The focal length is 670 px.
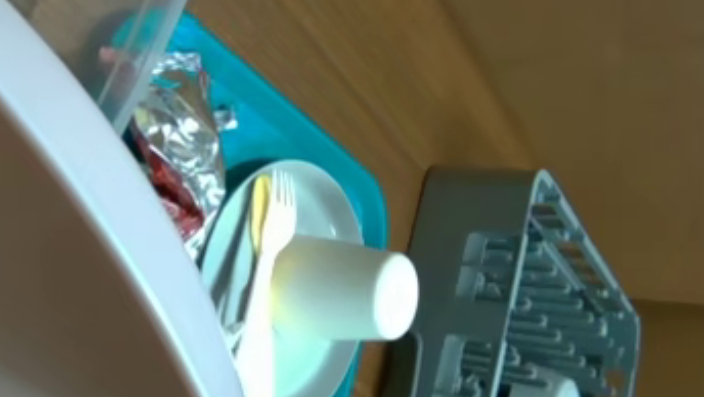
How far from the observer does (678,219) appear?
3.156 ft

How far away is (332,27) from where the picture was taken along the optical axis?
53.0 cm

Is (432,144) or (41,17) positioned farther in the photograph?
(432,144)

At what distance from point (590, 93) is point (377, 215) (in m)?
0.329

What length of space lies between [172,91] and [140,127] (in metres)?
0.056

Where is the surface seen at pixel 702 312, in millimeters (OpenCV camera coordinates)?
(582, 195, 1199)

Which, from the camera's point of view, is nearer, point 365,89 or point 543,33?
point 365,89

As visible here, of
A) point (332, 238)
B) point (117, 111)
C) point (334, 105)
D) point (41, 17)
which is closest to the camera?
point (117, 111)

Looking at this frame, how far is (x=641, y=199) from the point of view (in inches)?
36.82

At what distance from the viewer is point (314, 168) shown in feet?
1.571

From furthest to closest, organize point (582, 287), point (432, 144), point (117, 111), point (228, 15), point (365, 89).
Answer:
point (582, 287) → point (432, 144) → point (365, 89) → point (228, 15) → point (117, 111)

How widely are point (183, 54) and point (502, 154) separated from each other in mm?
513

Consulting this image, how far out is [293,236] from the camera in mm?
474

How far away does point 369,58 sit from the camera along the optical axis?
1.889ft

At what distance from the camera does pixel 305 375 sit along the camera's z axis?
49.0 cm

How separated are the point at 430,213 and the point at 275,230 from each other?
0.788 feet

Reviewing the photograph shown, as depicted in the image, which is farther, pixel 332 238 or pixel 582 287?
pixel 582 287

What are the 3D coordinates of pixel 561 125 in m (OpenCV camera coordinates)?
(0.238, -0.082, 0.828)

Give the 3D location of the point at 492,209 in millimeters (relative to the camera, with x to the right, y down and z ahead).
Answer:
(121, 12, 619)

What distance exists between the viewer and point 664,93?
2.422ft

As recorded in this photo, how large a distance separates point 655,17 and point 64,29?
1.717ft

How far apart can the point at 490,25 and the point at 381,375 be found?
360 millimetres

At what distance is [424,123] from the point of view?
65.8cm
